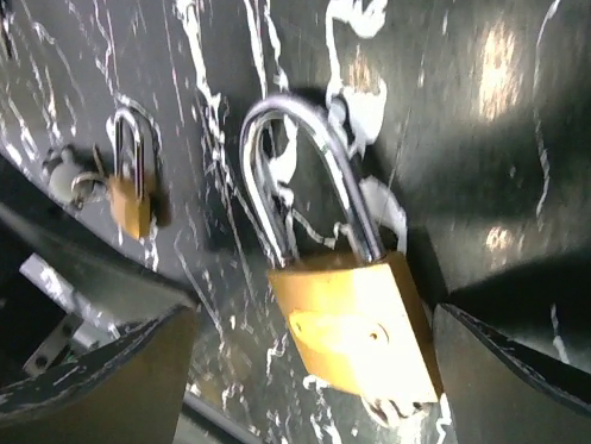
(1) The spot at pixel column 121, row 111 is less than 10 cm from camera, true? True or false?
Solution: false
(2) Is the spot at pixel column 299, row 431 nearer to the point the photo was taken from than the spot at pixel column 92, row 193? True or false?
Solution: true
(3) please estimate depth for the spot at pixel column 572, row 350
Answer in cm.
Solution: about 12.0 cm
(4) need distance the spot at pixel column 299, row 431 to the spot at pixel column 572, row 350
Answer in cm.
Solution: about 17.2 cm
(5) how far away is the spot at pixel column 338, row 155 from the camera in this shot
Answer in cm.
Solution: about 14.3 cm
(6) What's the camera depth reading for the spot at pixel column 425, row 143? Answer in cm.
Solution: about 12.9 cm
(7) I want to know how far the spot at pixel column 92, row 193 is from the spot at pixel column 338, row 155. Answer in cm.
Solution: about 21.5 cm
